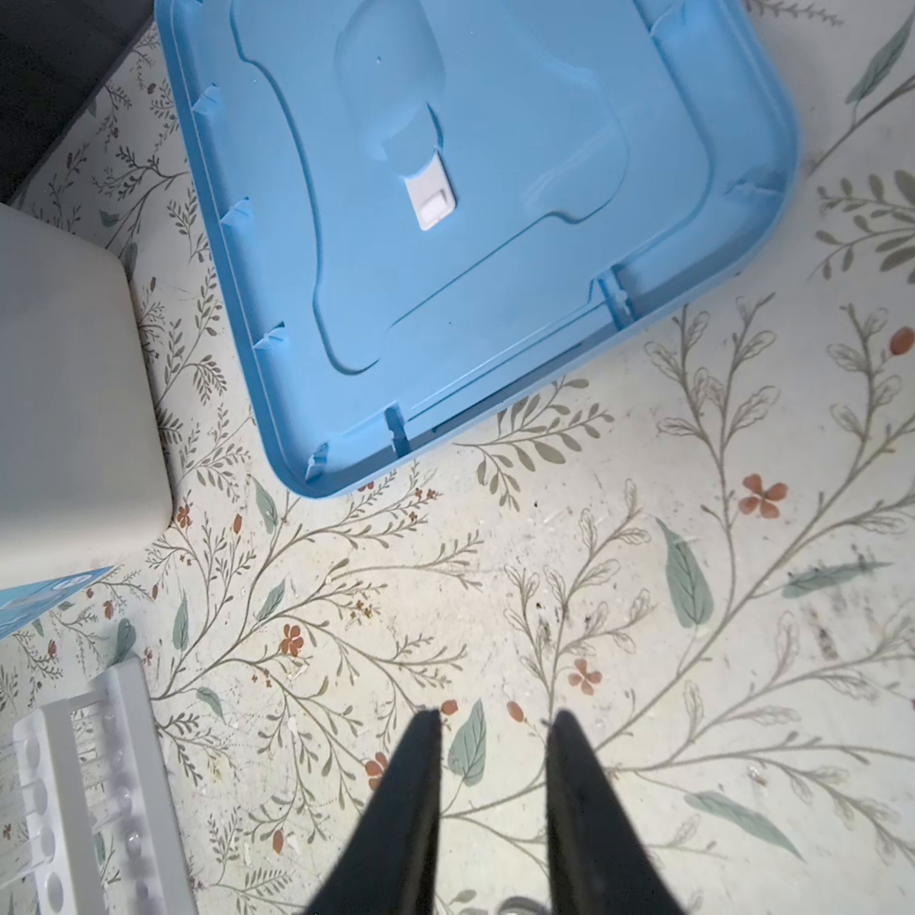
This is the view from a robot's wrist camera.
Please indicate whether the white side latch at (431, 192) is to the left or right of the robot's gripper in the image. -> left
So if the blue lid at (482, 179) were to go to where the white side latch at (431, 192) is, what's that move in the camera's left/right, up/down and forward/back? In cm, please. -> 2.3 left, 0.0 down, 1.1 forward
